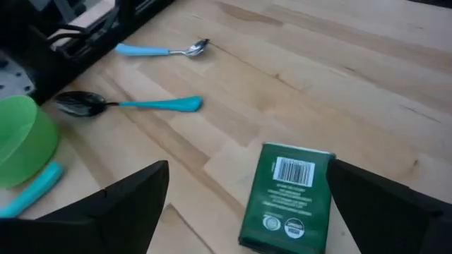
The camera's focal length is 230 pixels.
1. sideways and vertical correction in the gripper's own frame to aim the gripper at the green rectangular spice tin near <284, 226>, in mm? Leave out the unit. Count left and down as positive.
(-29, +60)
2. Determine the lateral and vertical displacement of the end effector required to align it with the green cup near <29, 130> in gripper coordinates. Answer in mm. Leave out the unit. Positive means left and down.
(+231, +32)
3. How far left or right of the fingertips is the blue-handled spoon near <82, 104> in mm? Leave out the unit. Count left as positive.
+202
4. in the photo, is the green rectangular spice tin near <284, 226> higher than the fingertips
no
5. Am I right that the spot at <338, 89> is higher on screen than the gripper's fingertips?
yes
